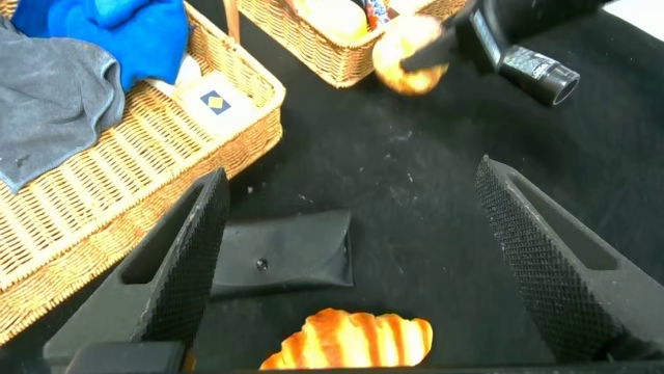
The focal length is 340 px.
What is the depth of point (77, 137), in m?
0.337
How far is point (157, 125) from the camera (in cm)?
36.7
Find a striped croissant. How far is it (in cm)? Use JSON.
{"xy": [342, 339], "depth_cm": 25.2}
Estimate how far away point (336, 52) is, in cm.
39.7
